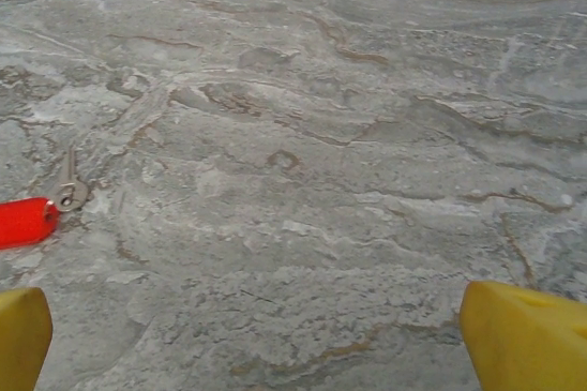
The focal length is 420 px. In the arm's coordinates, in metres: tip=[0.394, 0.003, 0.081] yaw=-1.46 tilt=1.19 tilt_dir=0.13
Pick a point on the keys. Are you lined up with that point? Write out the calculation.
Keys: at (9, 222)
Where the gripper would land if lowered straight down: (263, 381)
Gap right in the image: about -0.106 m
Gap up in the image: about 0.060 m
Image right, in the arm's axes = (cos(yaw), sin(yaw)) = (cos(-1.46), sin(-1.46)) = (0.111, -0.994)
Image up, in the arm's axes = (-sin(yaw), cos(yaw)) = (0.994, 0.111)
Move = gap right * image right + gap up * image up = -0.106 * (0.111, -0.994) + 0.060 * (0.994, 0.111) = (0.048, 0.112) m
Target = tip + move = (0.394, 0.003) + (0.048, 0.112) = (0.442, 0.115) m
Length of the move = sqrt(0.048^2 + 0.112^2) = 0.122 m
Lined up (within 0.02 m)? 0.122 >= 0.02, so no
